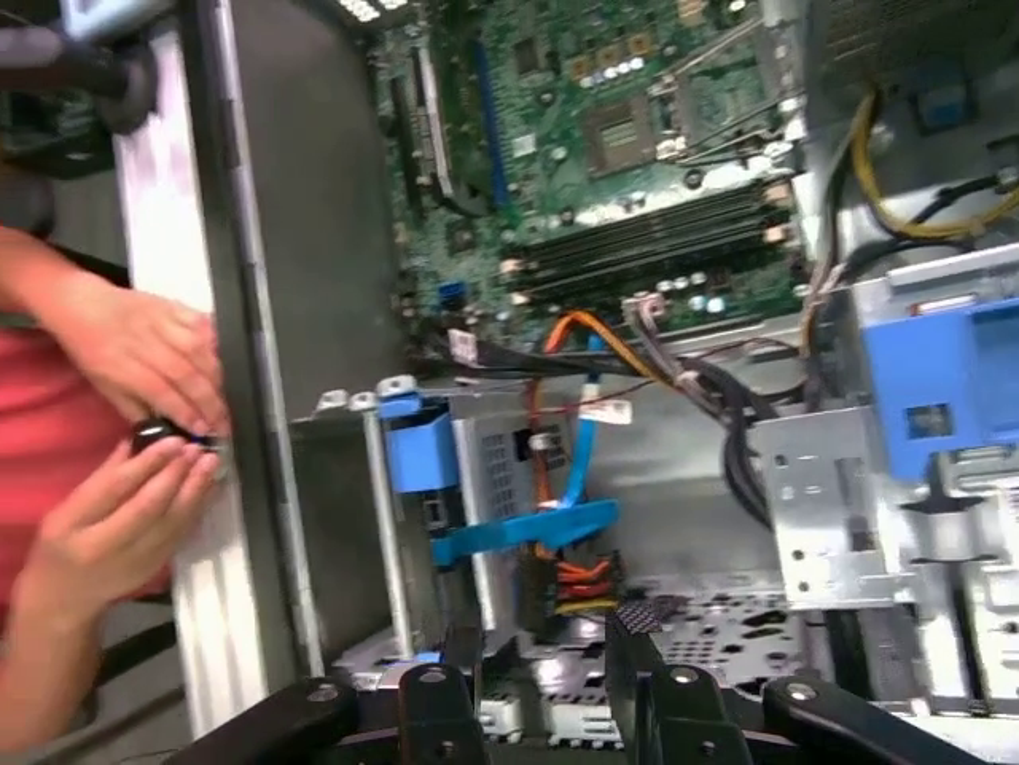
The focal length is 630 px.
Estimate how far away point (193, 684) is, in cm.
54.6
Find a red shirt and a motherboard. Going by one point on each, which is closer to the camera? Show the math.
Red shirt: pixel (61, 429), depth ≈ 64.1 cm
Motherboard: pixel (589, 155), depth ≈ 37.4 cm
Depths: 37.4 < 64.1
Closer to the camera: motherboard
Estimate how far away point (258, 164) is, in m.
0.295
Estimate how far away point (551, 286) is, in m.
0.356
